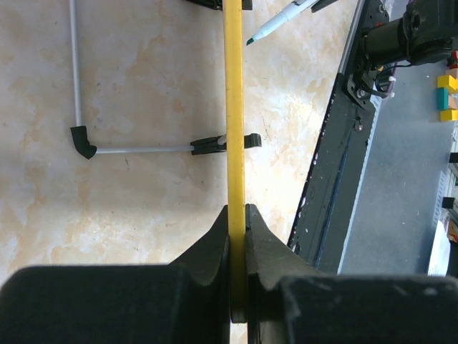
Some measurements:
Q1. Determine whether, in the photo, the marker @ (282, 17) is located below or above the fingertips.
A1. above

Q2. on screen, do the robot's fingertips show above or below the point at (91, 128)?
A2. below

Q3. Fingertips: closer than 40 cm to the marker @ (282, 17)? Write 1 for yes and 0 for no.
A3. 1

